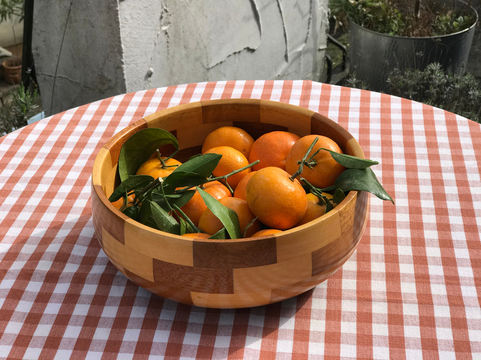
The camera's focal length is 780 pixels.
> how long is the bowl rim at 214,102 actually, not in the image
I'd put the bowl rim at 214,102 at 30.4 centimeters.
> Tell me the width of the orange at 275,198 in the real world.
Around 6.5 centimeters across.
> Say the depth of the wooden bowl at 238,256.
It's about 72.3 centimeters away.
> Is the width of the mandarin orange at 241,212 above 2.7 centimeters? (yes/no)
Yes.
> Quick check: the wooden bowl at 238,256 wider than 20 centimeters? (yes/no)
Yes.
